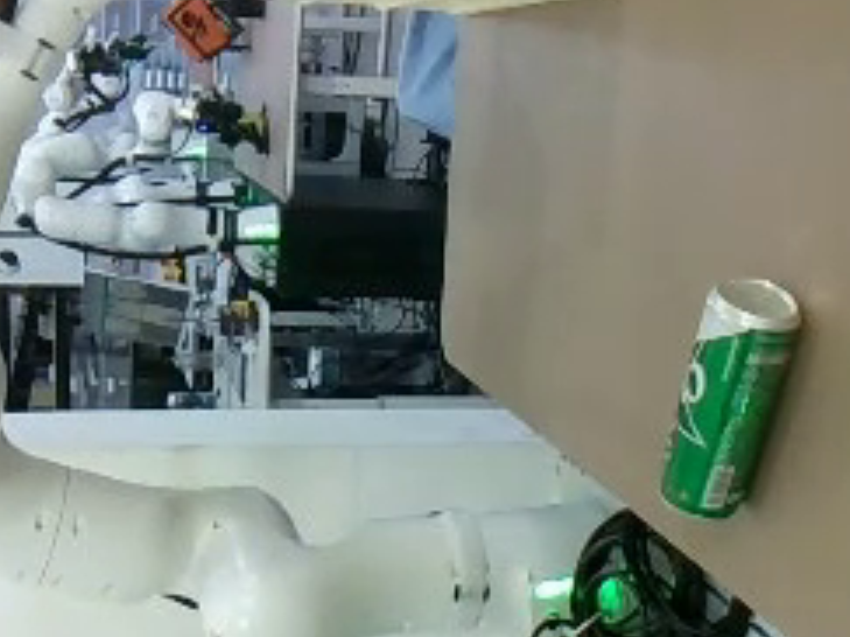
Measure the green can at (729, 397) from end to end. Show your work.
Actual size ≈ 14.0 cm
Edges: (699, 516), (760, 283)
Size in the image = √((760 - 699)² + (516 - 283)²) = 241 px
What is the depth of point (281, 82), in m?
2.801
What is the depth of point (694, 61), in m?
0.772
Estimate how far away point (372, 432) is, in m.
2.185
